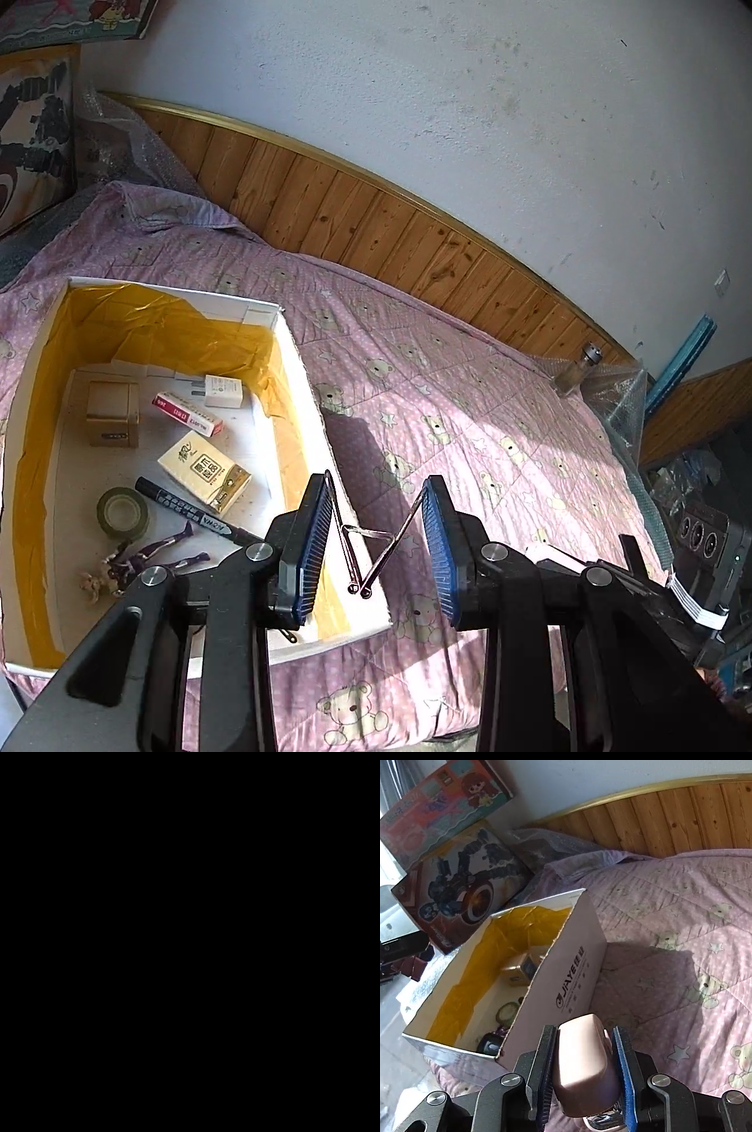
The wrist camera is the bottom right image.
Prompt: What is the depth value of the box at column 570, row 983, in inches? Tell me briefly.
Response: 13.0in, roughly.

Prompt: Say the depth of the pink stapler at column 582, row 1064. Measure in inches. Tell me briefly.
Response: 3.5in, roughly.

Prompt: Range to pixel column 610, row 895, in inches? Tell me briefly.
Response: 25.4in or so.

Prompt: Estimate the distance between the camera and the dark red clip at column 414, row 967. Measure in inches. Tell me briefly.
Response: Estimated at 8.9in.

Prompt: Camera distance of pixel column 537, row 1006, in inches? Tell me briefly.
Response: 10.4in.

Prompt: Which object lies further away from the lens, pixel column 453, row 965 or pixel column 527, row 774? Tell me briefly.
Response: Probably pixel column 527, row 774.

Prompt: Taking depth into account, what's the distance between the pink stapler at column 582, row 1064 and the box at column 570, row 983, in inches? Tell me briefly.
Response: Estimated: 9.5in.

